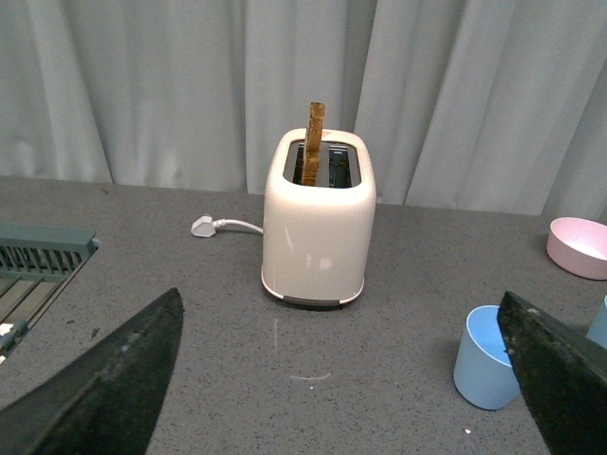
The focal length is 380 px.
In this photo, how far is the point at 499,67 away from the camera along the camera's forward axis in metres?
0.591

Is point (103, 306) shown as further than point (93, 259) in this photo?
No

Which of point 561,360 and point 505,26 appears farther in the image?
point 505,26

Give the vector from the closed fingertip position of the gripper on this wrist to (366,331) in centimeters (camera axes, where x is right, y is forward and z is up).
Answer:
(6.8, 36.4, -10.2)

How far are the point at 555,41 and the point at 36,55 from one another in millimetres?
829

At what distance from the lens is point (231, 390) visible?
1.274 feet

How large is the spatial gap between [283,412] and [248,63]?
513 mm

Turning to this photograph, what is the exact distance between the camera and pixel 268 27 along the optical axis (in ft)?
1.902

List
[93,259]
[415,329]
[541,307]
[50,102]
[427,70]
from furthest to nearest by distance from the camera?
[50,102] → [427,70] → [93,259] → [541,307] → [415,329]

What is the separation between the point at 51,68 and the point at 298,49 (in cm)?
41.6

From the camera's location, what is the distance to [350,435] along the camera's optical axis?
0.356 metres

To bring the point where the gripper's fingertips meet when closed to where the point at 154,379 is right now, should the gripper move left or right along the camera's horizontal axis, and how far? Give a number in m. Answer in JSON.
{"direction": "left", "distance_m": 0.043}

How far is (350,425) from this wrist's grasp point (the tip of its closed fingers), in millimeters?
314

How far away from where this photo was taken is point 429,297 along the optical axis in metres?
0.524

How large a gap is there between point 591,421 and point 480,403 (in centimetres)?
36.1

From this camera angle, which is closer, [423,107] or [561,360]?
[561,360]

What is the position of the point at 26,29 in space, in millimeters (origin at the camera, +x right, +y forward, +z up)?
(-449, 609, 329)

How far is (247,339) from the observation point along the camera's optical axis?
0.444 metres

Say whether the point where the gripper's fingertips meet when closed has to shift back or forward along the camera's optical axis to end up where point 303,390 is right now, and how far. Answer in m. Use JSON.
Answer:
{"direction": "forward", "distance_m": 0.292}

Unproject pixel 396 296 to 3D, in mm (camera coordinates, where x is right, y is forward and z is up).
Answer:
(129, 521, -87)

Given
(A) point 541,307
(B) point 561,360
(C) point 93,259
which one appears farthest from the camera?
(C) point 93,259

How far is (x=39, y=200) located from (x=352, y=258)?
0.599m

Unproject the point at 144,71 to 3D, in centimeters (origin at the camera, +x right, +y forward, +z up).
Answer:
(-26.9, 63.8, 27.4)

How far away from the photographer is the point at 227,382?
39.5 cm

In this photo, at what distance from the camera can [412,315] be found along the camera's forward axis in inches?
19.37

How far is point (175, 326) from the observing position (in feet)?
0.310

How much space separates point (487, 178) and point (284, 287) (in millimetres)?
463
